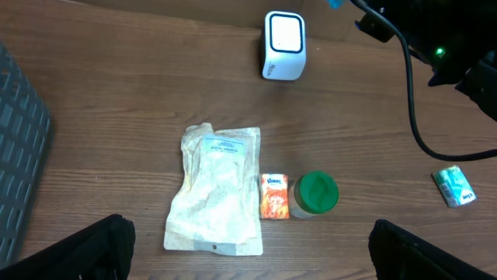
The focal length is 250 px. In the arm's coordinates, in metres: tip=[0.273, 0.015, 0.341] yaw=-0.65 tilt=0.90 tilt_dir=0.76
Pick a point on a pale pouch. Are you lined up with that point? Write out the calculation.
Pale pouch: at (213, 224)
Spot straight below the gripper: (205, 248)
Gap right in the image: about 0.009 m
Gap up in the image: about 0.036 m
Image right, in the arm's axes = (cos(yaw), sin(yaw)) = (cos(-0.65), sin(-0.65)) = (0.796, -0.605)
Image up, in the arm's axes = (-sin(yaw), cos(yaw)) = (0.605, 0.796)
Move = gap right * image right + gap up * image up = 0.009 * (0.796, -0.605) + 0.036 * (0.605, 0.796) = (0.029, 0.023) m
Goal = tip + move = (0.273, 0.015) + (0.029, 0.023) = (0.302, 0.038) m
Distance to move = sqrt(0.029^2 + 0.023^2) = 0.037 m
Lined up (within 0.02 m)? 0.037 >= 0.02, so no
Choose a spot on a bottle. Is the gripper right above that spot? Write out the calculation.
Bottle: at (313, 191)
Spot straight below the gripper: (205, 248)
Gap right in the image: about 0.157 m
Gap up in the image: about 0.083 m
Image right, in the arm's axes = (cos(yaw), sin(yaw)) = (cos(-0.65), sin(-0.65)) = (0.796, -0.605)
Image up, in the arm's axes = (-sin(yaw), cos(yaw)) = (0.605, 0.796)
Move = gap right * image right + gap up * image up = 0.157 * (0.796, -0.605) + 0.083 * (0.605, 0.796) = (0.175, -0.029) m
Goal = tip + move = (0.273, 0.015) + (0.175, -0.029) = (0.448, -0.014) m
Distance to move = sqrt(0.175^2 + (-0.029)^2) = 0.177 m
Lined up (within 0.02 m)? 0.177 >= 0.02, so no
